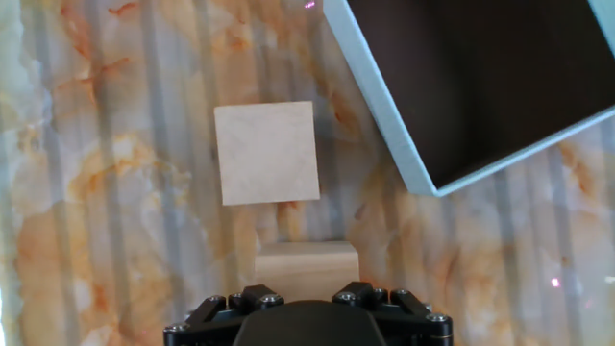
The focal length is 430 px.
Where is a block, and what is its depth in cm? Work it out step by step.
Location: (263, 131)
Endpoints: (263, 104), (270, 201)
Apparent size = √((270 - 263)² + (201 - 104)²) = 97 px
True size ≈ 5.7 cm
Depth = focal length × true size / apparent size = 430 × 5.7 / 97 = 25.3 cm
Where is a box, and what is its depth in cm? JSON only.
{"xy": [452, 71], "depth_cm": 28.5}
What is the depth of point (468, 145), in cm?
28.5
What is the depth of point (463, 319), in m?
0.309
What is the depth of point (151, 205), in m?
0.314
